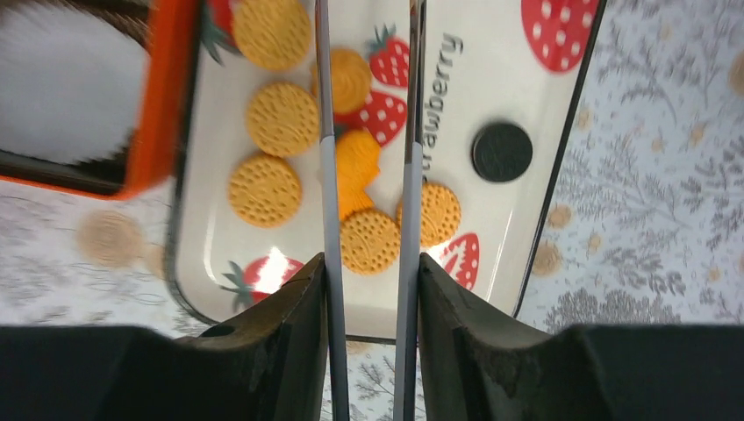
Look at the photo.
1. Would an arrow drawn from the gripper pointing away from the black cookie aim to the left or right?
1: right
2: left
2
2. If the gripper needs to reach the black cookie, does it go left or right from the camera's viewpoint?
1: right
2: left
1
